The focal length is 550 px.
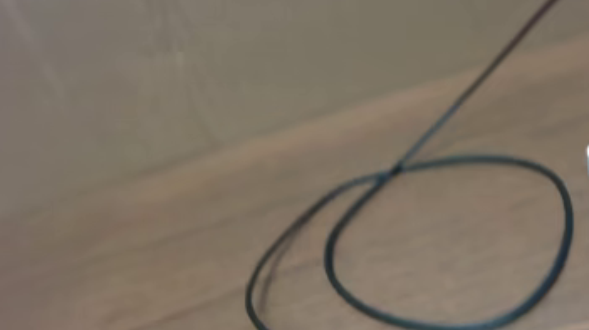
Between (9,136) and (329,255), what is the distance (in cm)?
45.4

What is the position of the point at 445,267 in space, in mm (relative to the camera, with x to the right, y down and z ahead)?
(96, 65, 336)

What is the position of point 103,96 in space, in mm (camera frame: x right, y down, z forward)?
(-209, -75, 629)

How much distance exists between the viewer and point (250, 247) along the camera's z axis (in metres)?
0.44

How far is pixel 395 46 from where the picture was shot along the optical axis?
58.0 cm

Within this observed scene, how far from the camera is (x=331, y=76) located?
1.969 ft

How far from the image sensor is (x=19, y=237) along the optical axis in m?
0.64

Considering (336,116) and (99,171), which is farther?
(99,171)

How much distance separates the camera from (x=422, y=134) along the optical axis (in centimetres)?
49.4

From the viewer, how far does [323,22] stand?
57.4 cm

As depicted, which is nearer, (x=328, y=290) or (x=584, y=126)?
(x=328, y=290)

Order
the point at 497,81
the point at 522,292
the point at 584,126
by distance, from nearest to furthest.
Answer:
1. the point at 522,292
2. the point at 584,126
3. the point at 497,81

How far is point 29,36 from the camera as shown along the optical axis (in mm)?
604

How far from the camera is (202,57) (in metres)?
0.60

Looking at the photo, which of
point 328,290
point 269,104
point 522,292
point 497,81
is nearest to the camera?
point 522,292

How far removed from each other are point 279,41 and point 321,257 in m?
0.28

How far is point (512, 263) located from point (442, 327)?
63mm

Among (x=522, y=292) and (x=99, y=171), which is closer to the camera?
(x=522, y=292)

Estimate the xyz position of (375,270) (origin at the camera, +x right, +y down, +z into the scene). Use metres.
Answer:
(0.054, 0.071, 0.359)

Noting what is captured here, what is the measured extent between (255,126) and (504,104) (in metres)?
0.28

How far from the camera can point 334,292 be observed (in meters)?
0.36

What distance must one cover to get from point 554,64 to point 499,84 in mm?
57

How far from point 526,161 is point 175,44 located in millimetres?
381
